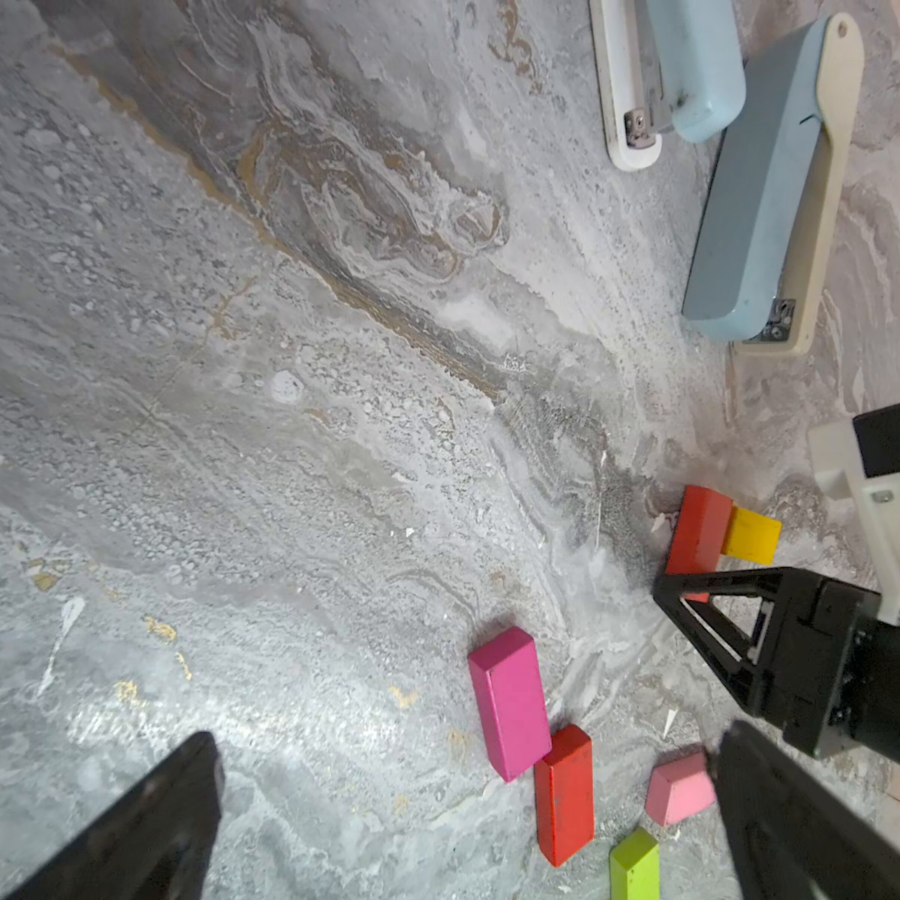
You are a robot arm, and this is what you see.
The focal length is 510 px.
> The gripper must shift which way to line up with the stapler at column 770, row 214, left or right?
Compared with the jaws, the stapler at column 770, row 214 is off to the right.
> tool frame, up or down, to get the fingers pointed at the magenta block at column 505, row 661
In the tool frame, pointing straight at the magenta block at column 505, row 661 requires the gripper to move down.
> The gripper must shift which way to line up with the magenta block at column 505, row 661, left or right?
Compared with the jaws, the magenta block at column 505, row 661 is off to the right.
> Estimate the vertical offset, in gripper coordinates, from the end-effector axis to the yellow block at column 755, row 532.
In the end effector's frame, the vertical correction needed to align with the yellow block at column 755, row 532 is 91 millimetres down.
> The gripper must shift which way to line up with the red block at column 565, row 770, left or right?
Compared with the jaws, the red block at column 565, row 770 is off to the right.
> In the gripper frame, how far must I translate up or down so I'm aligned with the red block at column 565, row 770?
The up/down move of the end effector in its own frame that lines it up with the red block at column 565, row 770 is 153 millimetres down.
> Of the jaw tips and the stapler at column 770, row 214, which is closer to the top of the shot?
The stapler at column 770, row 214 is closer to the top edge than the jaw tips.
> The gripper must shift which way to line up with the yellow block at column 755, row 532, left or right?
Compared with the jaws, the yellow block at column 755, row 532 is off to the right.
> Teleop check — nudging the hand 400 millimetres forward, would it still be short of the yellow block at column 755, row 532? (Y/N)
N
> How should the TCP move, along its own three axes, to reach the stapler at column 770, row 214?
The fingertips will meet the stapler at column 770, row 214 after a gripper-frame move of 144 millimetres right, 78 millimetres up and 203 millimetres forward.
